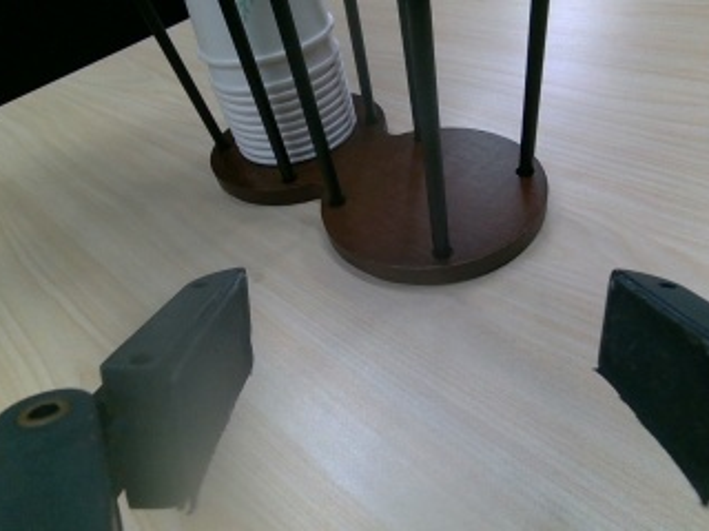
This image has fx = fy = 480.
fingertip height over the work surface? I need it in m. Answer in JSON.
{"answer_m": 0.065}
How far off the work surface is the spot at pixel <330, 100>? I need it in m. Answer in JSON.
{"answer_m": 0.037}
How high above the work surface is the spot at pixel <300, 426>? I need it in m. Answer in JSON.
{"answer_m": 0.000}
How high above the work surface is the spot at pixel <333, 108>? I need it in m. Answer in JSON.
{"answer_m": 0.032}
